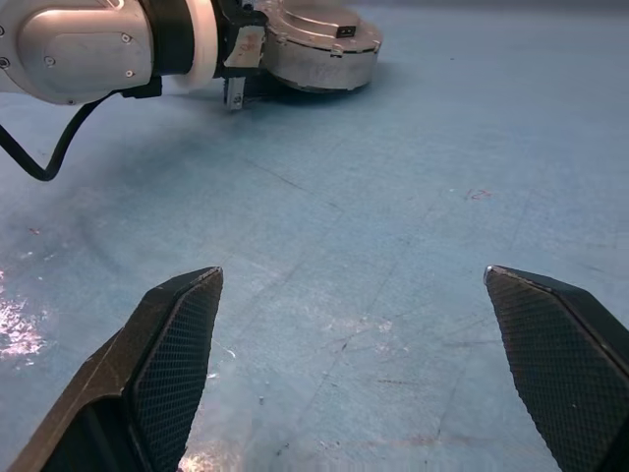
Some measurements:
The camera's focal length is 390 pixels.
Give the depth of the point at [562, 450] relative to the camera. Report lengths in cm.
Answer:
roughly 7.1 cm
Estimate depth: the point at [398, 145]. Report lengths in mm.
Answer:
roughly 236 mm
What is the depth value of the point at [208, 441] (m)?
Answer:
roughly 0.129 m
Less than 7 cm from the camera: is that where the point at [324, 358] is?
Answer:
no
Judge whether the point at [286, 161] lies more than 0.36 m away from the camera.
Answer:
no
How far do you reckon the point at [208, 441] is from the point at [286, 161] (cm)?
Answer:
roughly 15.7 cm
